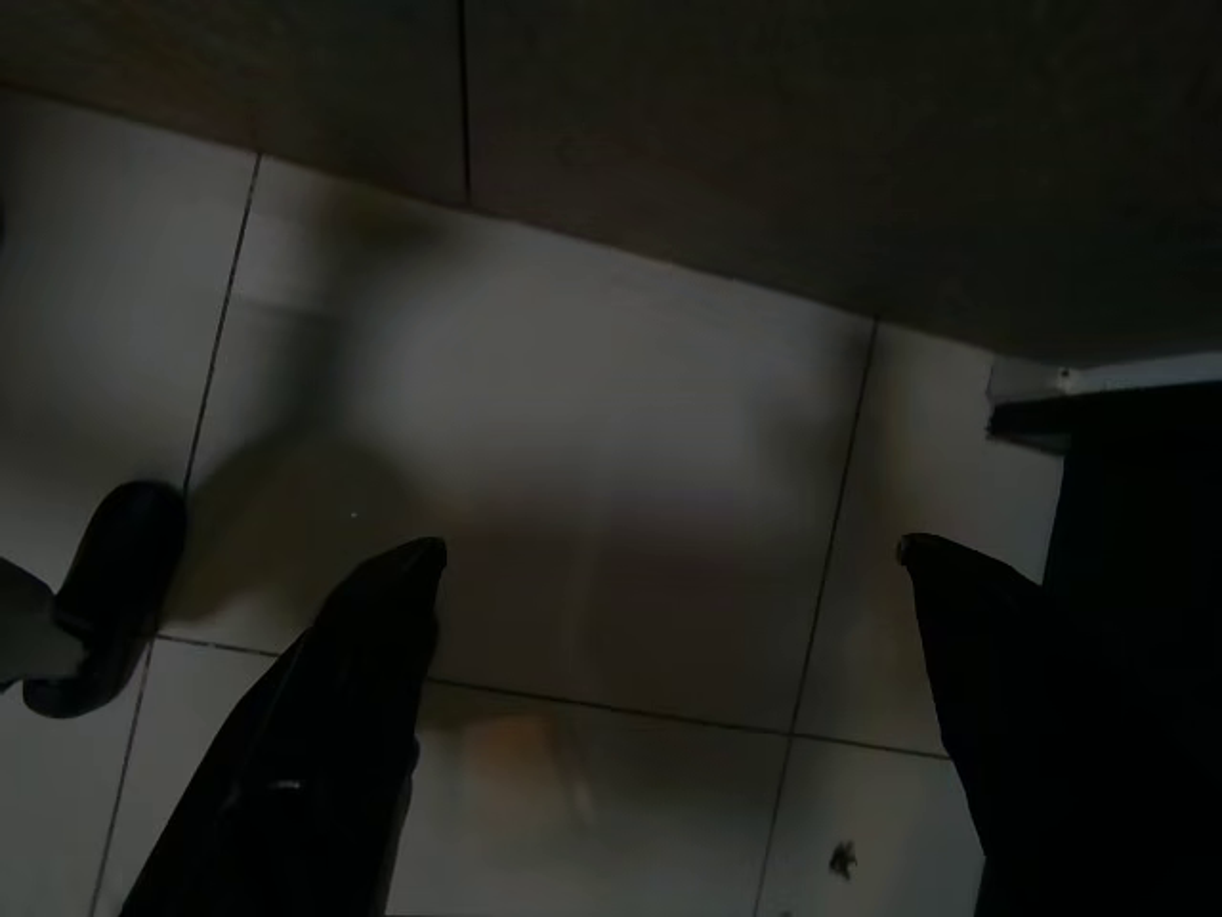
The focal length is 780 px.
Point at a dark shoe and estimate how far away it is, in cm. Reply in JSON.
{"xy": [98, 595], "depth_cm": 57.0}
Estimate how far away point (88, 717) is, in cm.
60.4
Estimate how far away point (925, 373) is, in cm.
73.3
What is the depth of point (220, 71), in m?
0.473
